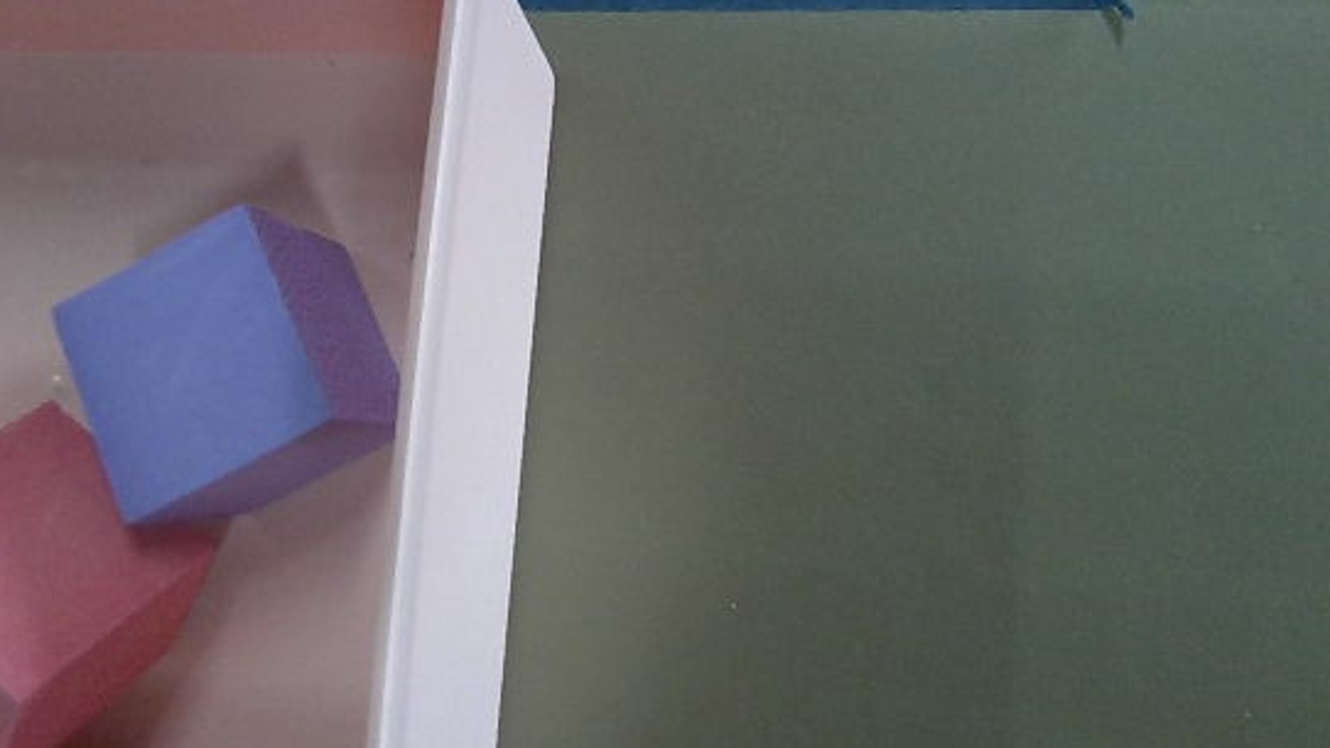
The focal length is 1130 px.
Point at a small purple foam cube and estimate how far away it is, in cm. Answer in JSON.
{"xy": [231, 361], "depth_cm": 28.4}
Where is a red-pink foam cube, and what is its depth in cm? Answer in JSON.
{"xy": [1, 606], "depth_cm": 27.5}
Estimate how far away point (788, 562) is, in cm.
31.3
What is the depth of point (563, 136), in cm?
34.2
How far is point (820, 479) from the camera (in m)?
0.315
